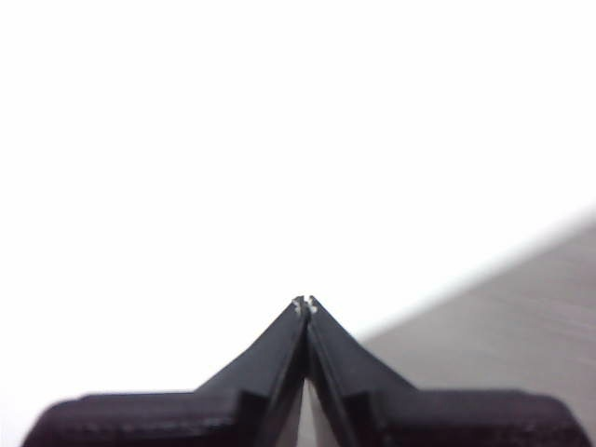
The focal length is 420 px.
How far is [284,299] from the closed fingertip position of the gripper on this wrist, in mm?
746

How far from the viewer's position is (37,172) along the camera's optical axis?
0.711m

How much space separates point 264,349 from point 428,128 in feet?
2.630

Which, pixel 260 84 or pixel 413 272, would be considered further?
pixel 413 272

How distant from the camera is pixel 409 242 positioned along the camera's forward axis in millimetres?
896

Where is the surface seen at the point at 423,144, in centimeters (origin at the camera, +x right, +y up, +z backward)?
(23.2, 15.6, -83.3)

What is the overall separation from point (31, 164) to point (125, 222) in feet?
0.567

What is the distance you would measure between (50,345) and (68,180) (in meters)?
0.311

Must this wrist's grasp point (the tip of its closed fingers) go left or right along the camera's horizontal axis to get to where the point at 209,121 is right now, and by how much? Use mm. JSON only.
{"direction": "left", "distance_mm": 167}

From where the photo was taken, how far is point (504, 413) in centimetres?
5.4

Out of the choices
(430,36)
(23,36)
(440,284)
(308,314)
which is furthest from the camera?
(440,284)

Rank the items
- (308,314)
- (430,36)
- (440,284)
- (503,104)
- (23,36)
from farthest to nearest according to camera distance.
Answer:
(440,284) → (503,104) → (430,36) → (23,36) → (308,314)

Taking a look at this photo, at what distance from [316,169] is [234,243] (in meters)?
0.210

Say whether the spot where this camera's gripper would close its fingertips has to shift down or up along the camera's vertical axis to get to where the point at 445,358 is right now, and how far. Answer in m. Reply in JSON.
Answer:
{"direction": "down", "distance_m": 0.198}

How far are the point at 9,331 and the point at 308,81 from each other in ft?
2.291

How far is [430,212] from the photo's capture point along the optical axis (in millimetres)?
887

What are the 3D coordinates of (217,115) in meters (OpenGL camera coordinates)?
(-0.152, 0.188, -0.734)

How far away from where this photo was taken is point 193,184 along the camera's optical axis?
29.81 inches

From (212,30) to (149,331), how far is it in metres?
0.555

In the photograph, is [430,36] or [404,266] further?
[404,266]

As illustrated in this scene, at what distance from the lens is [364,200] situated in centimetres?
83.7

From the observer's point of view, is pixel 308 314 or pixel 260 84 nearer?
pixel 308 314

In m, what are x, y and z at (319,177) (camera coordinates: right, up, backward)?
(0.028, 0.089, -0.802)

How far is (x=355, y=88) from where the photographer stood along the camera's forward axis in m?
0.772

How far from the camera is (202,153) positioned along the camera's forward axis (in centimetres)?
74.6

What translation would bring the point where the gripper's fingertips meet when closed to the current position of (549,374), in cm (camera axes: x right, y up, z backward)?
(34.7, -18.5, -48.0)

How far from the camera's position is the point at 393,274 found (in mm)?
907
